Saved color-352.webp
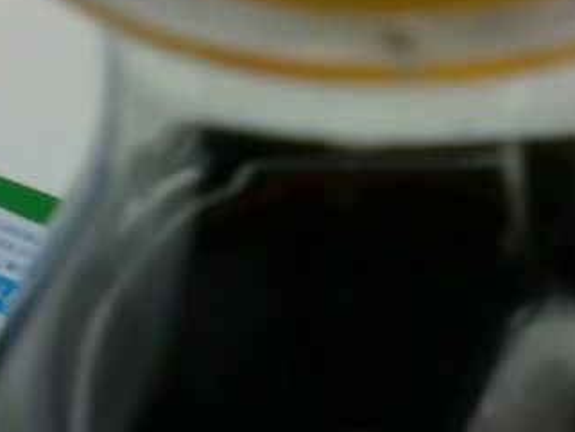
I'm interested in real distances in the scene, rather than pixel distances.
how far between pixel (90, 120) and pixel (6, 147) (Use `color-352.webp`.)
0.027m.

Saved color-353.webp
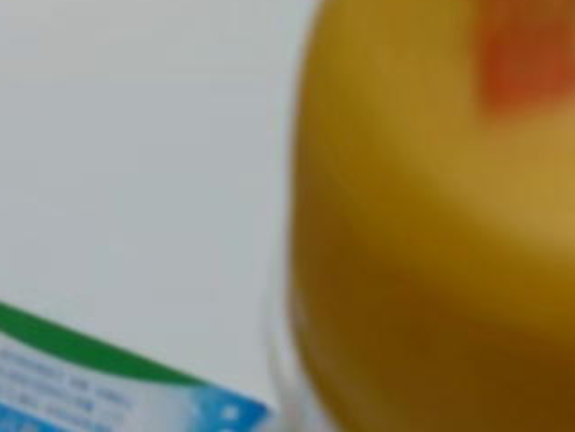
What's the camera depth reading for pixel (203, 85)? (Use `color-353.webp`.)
0.416m.

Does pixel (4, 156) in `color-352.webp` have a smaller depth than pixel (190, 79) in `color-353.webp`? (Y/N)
Y.

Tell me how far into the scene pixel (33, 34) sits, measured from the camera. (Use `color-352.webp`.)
0.368m.

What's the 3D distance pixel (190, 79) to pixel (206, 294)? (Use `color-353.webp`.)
0.108m.

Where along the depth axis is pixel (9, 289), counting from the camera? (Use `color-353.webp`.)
0.340m.

